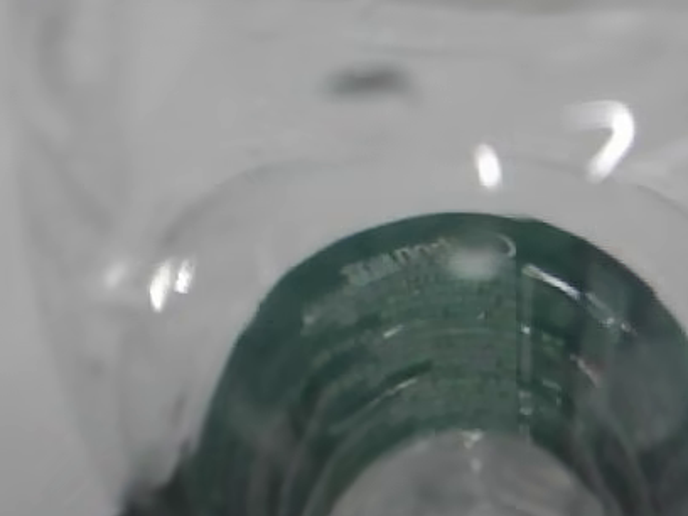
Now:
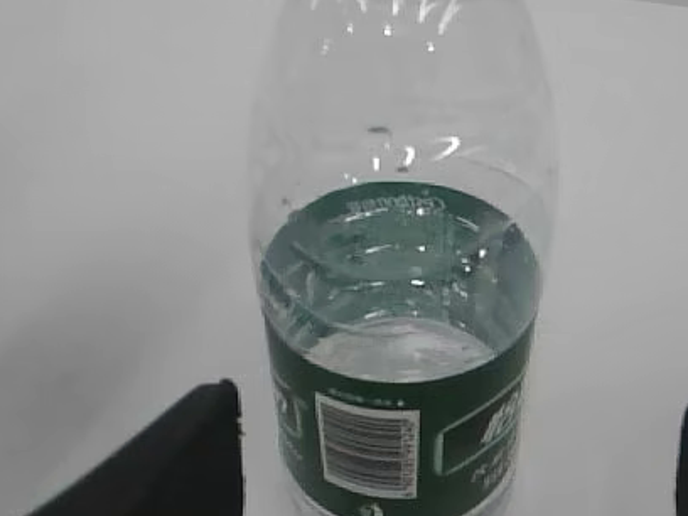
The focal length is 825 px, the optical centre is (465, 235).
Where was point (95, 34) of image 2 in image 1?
[35, 115]
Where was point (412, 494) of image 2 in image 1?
out of view
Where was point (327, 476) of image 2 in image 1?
out of view
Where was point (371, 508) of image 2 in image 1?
out of view
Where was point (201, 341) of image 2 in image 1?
out of view
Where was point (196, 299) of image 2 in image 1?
out of view
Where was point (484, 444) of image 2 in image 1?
out of view
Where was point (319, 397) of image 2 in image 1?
out of view
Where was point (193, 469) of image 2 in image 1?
on the gripper
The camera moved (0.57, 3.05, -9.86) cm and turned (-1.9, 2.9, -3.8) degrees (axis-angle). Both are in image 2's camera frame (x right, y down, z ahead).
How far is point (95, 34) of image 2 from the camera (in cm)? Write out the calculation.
Same point in image 1: (35, 115)
Lens distortion: small
Without the rotation = (35, 115) rotated by (1.9, -2.9, 3.8) degrees = (-12, 52)
Shift in x = -12 - 95 = -107 px
Pixels from centre = -12 - 465 = -477 px
Depth = (focal length · move right - pixels from centre · move ahead) / shift = (825 · 0.57 - (-477) · (-9.86)) / (-107) = (470.25 - 4703.22) / (-107) = -4232.97 / (-107) = 39.6 cm
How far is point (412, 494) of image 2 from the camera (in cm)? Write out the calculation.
Same point in image 1: out of view, so can't triangulate
Depth ≈ 17.6 cm
